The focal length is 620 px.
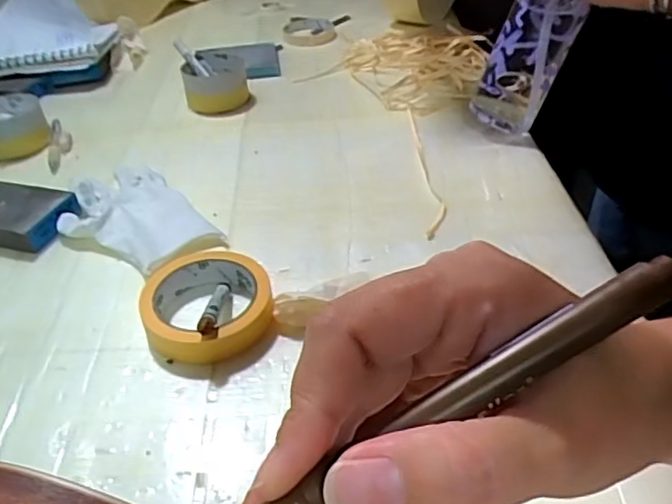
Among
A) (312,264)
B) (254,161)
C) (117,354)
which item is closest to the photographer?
(117,354)

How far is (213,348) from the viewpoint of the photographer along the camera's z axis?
1.456 ft

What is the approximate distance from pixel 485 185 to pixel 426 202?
0.224 ft

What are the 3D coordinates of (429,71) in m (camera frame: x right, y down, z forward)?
(0.122, -0.236, 0.803)

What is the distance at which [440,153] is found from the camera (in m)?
0.658

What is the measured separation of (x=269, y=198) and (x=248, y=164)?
0.072 metres

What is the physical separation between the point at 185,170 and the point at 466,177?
0.950 ft

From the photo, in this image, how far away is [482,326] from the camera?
14.6 centimetres

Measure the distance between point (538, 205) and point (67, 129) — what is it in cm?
56.1

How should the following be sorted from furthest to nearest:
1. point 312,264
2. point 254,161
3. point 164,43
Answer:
point 164,43, point 254,161, point 312,264

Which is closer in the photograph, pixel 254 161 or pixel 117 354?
pixel 117 354

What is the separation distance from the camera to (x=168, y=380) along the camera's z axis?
44.5cm

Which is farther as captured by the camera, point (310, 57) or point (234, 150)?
point (310, 57)

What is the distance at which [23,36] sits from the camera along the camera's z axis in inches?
35.15

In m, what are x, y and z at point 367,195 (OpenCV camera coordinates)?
(0.031, -0.056, 0.607)

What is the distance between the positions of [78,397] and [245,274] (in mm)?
154

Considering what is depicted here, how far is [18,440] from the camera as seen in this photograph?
0.401m

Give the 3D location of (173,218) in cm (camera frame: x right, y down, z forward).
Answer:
(-15.4, -3.2, 58.2)

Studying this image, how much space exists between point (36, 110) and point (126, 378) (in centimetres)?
44.9

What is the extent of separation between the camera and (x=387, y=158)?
2.183ft

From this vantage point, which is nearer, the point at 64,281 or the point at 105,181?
the point at 64,281

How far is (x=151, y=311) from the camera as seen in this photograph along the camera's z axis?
0.460 m

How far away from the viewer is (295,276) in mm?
527
